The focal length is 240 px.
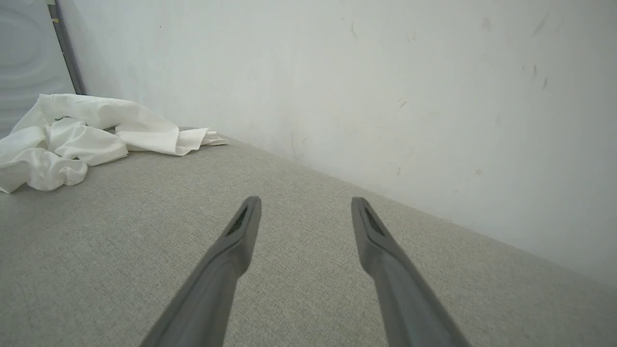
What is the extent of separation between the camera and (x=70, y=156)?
339mm

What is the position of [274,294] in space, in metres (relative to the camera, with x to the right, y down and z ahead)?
(-0.026, 0.099, 0.193)

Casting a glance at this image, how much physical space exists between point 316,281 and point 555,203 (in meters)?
0.389

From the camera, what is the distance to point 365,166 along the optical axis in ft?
1.647

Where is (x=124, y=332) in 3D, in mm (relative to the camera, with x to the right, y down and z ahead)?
(-128, 112, 161)

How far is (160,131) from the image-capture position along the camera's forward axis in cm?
42.1

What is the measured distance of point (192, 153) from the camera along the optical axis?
1.361 ft

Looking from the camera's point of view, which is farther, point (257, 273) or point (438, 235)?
point (438, 235)

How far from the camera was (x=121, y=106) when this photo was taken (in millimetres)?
393

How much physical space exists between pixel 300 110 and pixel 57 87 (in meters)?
1.435

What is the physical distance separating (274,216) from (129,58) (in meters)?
1.008

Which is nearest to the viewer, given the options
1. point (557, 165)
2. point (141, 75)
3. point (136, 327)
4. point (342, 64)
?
point (136, 327)

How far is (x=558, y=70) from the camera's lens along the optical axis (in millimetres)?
285

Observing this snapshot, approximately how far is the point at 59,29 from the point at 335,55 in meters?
1.539

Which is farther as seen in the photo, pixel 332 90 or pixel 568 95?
pixel 332 90

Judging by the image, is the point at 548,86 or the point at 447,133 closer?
the point at 548,86

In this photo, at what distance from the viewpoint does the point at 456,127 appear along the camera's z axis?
379 millimetres

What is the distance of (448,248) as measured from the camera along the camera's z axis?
273 millimetres

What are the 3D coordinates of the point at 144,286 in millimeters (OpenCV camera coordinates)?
(-131, 92, 189)

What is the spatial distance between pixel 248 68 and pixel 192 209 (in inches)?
16.90

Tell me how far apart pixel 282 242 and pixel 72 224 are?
0.224 metres

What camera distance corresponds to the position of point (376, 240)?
81 millimetres

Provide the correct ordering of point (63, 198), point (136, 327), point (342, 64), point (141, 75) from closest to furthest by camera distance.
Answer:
point (136, 327) → point (63, 198) → point (342, 64) → point (141, 75)
